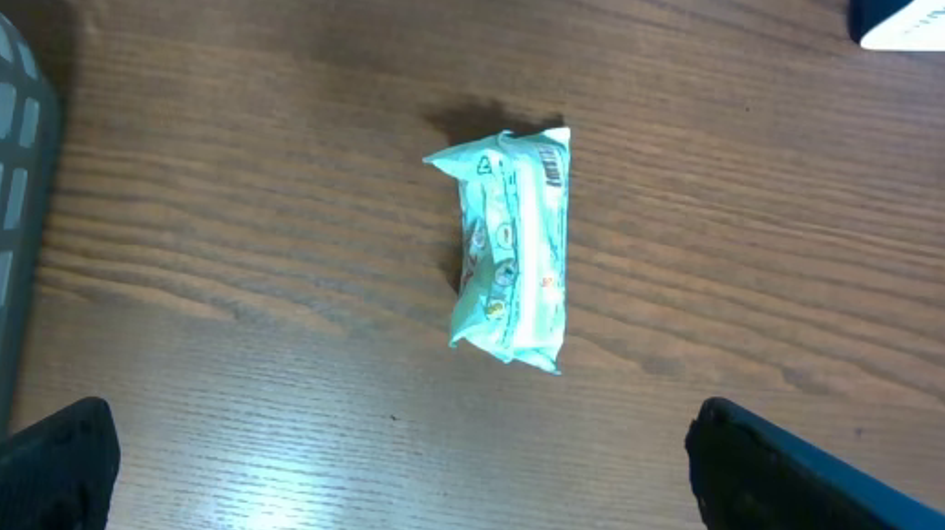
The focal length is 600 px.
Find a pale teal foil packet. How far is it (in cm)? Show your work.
Pixel: (509, 169)
Edge pixels: (497, 136), (497, 355)
Size in pixels = 355 − 136 = 219 px
Real size ≈ 10.5 cm
Distance from the camera = focal length × real size ÷ size in pixels = 600 × 10.5 ÷ 219 = 28.8 cm
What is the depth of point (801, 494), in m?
0.07
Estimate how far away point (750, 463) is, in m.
0.07
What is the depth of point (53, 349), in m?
0.31
